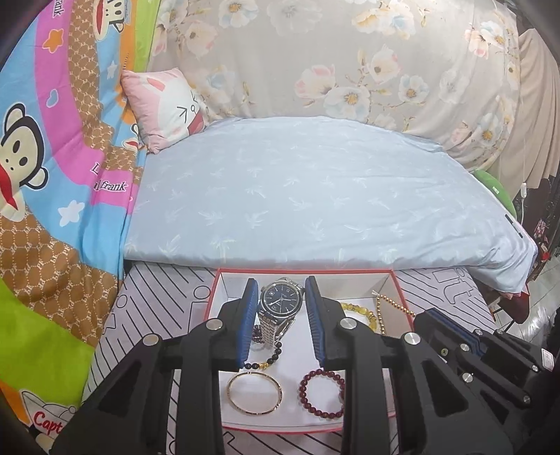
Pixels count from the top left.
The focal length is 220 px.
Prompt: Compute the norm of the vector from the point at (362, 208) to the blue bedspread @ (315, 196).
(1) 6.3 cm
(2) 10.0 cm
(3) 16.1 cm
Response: (2) 10.0 cm

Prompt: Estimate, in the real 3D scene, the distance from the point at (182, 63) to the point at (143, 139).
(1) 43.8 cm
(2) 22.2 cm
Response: (1) 43.8 cm

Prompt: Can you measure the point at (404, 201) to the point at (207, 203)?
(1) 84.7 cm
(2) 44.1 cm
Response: (2) 44.1 cm

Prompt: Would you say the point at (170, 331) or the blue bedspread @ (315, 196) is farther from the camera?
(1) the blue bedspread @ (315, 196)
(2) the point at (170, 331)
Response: (1) the blue bedspread @ (315, 196)

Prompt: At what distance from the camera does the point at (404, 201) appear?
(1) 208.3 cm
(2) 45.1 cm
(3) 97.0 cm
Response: (2) 45.1 cm

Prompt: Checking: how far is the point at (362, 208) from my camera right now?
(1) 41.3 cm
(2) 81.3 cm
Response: (1) 41.3 cm

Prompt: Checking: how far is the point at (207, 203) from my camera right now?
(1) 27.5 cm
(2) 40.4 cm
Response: (2) 40.4 cm

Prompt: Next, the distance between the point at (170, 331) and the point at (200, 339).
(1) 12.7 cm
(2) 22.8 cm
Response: (2) 22.8 cm

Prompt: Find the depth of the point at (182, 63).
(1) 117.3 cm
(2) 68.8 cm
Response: (2) 68.8 cm

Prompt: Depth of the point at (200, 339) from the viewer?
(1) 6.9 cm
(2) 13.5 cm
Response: (1) 6.9 cm

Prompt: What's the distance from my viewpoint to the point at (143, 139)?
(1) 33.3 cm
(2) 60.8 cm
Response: (2) 60.8 cm

